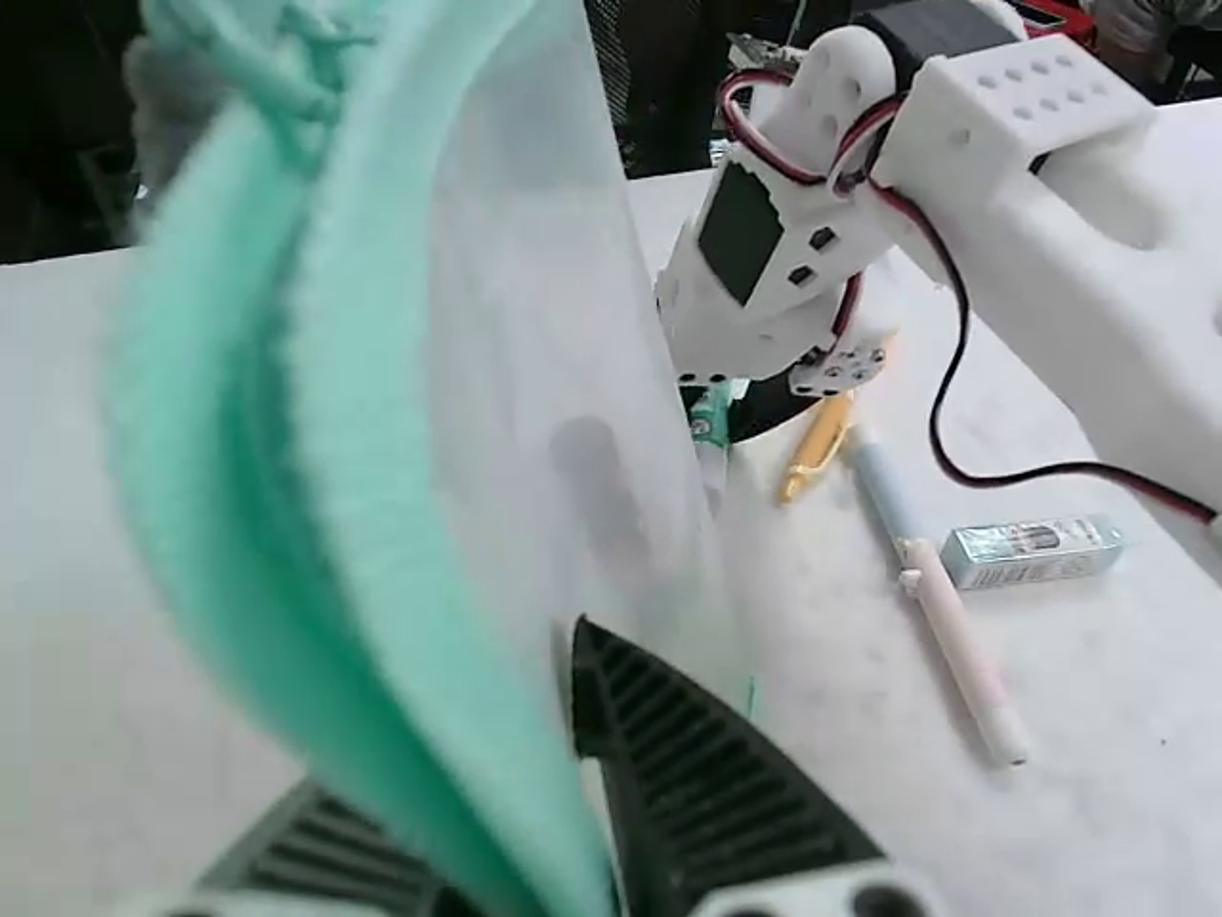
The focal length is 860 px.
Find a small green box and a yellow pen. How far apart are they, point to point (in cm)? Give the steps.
Small green box: pixel (1032, 553), depth ≈ 29.6 cm
Yellow pen: pixel (816, 442), depth ≈ 34.0 cm
Offset across the image ≈ 7.4 cm
Depth offset = 34.0 - 29.6 = 4.4 cm
Total distance = √(offset across the image² + depth offset²) = √(7.4² + 4.4²) = 8.6 cm
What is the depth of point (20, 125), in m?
1.212
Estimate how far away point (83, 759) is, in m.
0.248
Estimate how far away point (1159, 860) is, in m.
0.235
